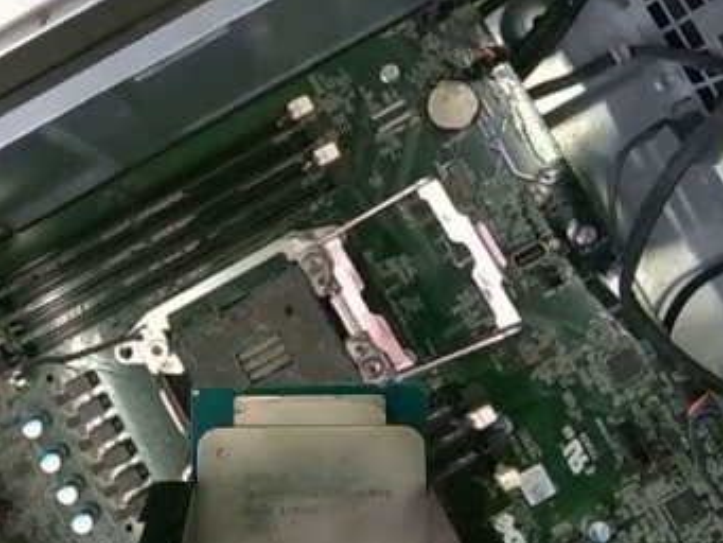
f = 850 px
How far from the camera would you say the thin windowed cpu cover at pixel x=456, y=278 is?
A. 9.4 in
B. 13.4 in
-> B.
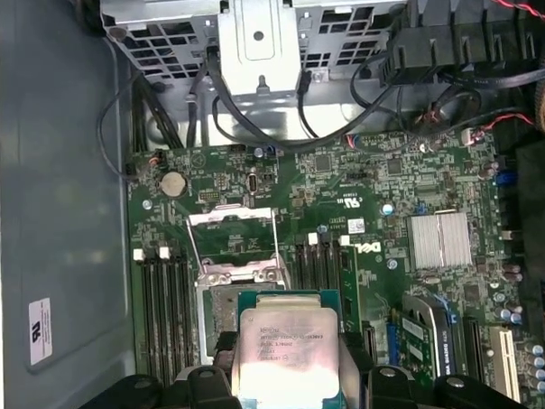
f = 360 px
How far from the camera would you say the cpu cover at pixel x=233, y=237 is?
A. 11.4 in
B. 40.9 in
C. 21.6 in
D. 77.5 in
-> A.
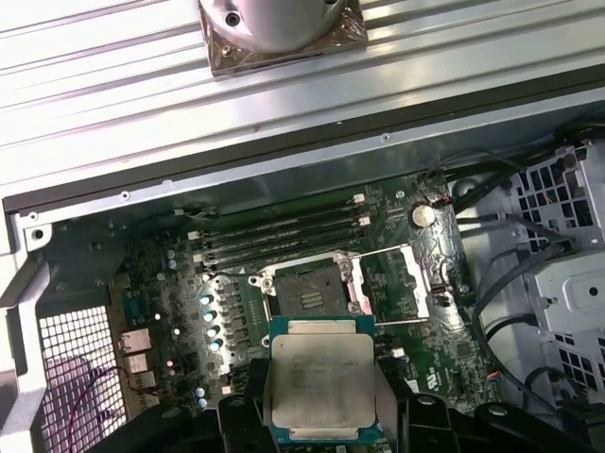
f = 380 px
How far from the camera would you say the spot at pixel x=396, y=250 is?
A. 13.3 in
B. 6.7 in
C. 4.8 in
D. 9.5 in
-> A.
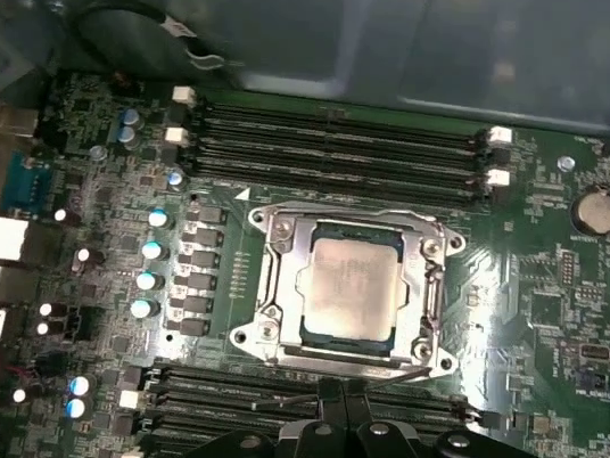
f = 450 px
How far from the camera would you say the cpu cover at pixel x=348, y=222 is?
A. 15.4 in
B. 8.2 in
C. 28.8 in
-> B.
